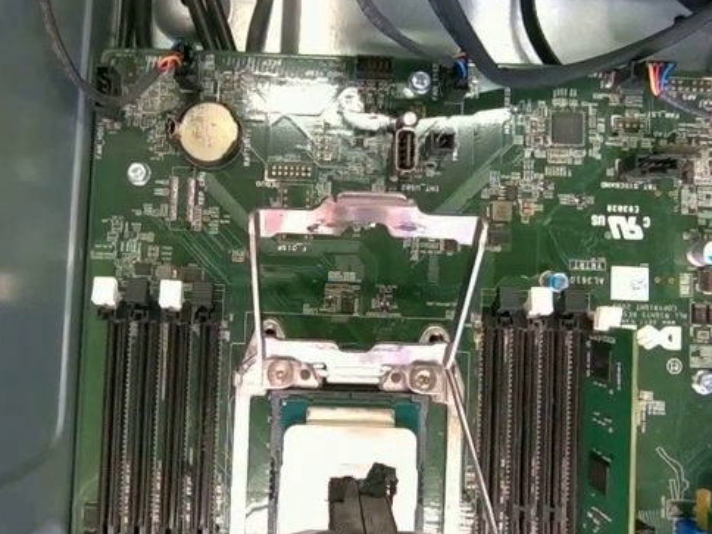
| the open socket located at x=297, y=372 distance from lens | 19.0cm |
| the cpu located at x=314, y=461 depth estimate | 18.6cm |
| straight-line distance the motherboard located at x=150, y=244 to the cpu located at x=314, y=461 | 8.9cm |
| closer to camera (the point at x=361, y=443 vs the point at x=36, y=249) | the point at x=36, y=249 |
| the motherboard located at x=150, y=244 camera depth | 19.3cm |
| the point at x=131, y=189 depth from viewpoint | 19.4cm |
| distance camera to the point at x=434, y=286 | 20.0cm |
